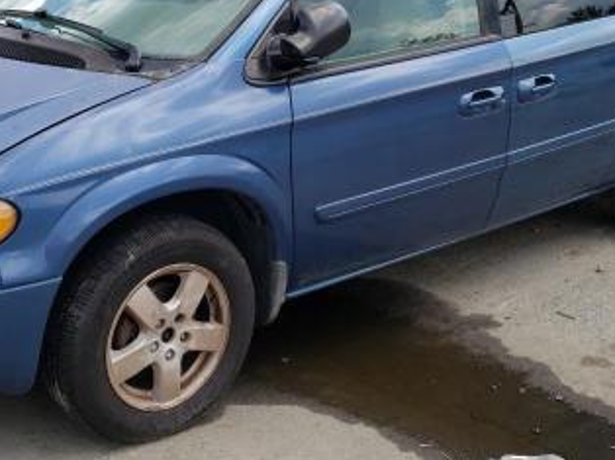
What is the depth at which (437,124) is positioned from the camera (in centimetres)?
382

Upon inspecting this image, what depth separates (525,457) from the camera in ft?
11.0

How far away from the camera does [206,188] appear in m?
3.20

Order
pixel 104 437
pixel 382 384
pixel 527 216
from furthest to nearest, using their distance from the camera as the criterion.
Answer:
pixel 527 216 > pixel 382 384 > pixel 104 437

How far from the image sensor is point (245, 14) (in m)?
3.36

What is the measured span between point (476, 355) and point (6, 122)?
2059 millimetres

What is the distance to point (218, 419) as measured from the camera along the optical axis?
11.4ft

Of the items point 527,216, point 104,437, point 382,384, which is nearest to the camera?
point 104,437

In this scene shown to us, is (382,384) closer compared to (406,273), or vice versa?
(382,384)

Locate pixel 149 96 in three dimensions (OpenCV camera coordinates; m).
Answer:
(-0.49, -0.41, 3.11)

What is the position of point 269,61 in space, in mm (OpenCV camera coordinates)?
(-125, -551, 3307)

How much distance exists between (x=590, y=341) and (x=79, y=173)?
7.50 ft

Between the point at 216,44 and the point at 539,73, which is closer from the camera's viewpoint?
the point at 216,44

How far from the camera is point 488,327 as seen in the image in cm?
429

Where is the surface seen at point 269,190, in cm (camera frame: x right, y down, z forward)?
(-13, -13, 335)

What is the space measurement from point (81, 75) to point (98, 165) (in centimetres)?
44

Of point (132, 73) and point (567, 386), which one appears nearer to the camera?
point (132, 73)

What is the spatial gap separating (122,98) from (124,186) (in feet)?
0.99

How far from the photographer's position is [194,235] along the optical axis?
318 cm

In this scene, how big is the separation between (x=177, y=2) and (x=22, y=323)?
1.32 m

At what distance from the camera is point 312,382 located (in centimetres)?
378

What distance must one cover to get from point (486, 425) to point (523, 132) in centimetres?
127

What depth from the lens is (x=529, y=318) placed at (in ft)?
14.4
